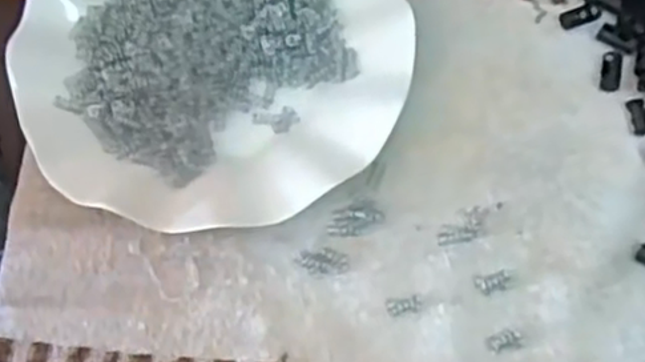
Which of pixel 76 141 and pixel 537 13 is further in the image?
pixel 537 13

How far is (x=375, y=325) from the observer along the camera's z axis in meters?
0.362

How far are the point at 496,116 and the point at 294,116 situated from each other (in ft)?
0.310

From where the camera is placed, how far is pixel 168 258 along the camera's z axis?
371 millimetres

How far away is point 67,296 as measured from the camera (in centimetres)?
36.4

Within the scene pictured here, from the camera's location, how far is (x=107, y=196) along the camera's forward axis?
363 millimetres

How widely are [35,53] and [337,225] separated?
0.536 ft

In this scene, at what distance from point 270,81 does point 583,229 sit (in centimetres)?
15.4

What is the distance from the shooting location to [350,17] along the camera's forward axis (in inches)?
16.13

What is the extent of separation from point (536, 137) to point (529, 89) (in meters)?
0.026

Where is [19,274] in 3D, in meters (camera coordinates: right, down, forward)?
(-0.133, 0.041, 0.366)

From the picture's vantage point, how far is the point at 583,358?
1.179 ft

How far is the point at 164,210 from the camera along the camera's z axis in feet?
1.191

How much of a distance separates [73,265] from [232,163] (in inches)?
3.29

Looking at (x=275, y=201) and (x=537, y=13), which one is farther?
(x=537, y=13)

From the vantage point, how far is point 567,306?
0.368m

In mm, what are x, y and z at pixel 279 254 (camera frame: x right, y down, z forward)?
(-19, 32, 372)

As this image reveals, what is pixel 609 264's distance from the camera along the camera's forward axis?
37.7cm

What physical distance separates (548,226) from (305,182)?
0.108 m

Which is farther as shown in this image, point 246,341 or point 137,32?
point 137,32

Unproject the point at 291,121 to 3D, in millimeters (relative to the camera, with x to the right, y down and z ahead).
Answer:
(-14, -27, 395)
